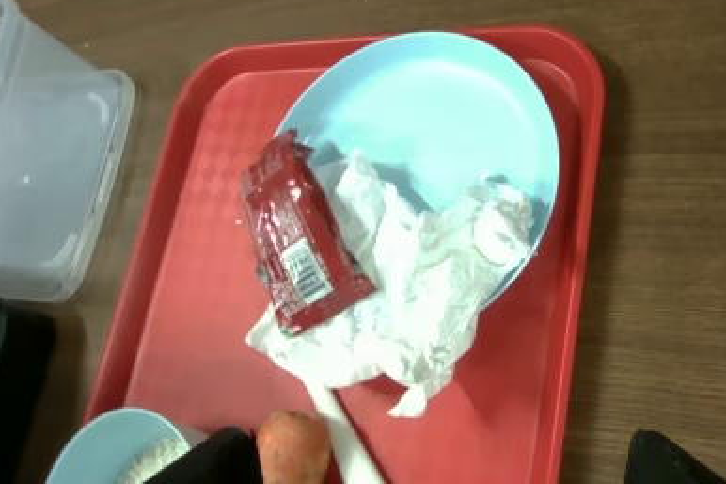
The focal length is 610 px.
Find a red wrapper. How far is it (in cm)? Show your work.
Location: (307, 270)
Edge pixels: (256, 249), (331, 214)
Size in pixels = √((331 - 256)² + (249 - 214)²) = 83 px
Real size ≈ 4.6 cm
Distance = focal length · real size / size in pixels = 610 · 4.6 / 83 = 33.8 cm
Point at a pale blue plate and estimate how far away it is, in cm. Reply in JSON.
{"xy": [429, 102], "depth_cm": 36.7}
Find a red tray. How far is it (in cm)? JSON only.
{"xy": [471, 458], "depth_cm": 30.3}
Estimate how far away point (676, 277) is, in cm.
29.3
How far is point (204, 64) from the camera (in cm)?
43.5
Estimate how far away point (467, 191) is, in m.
0.316
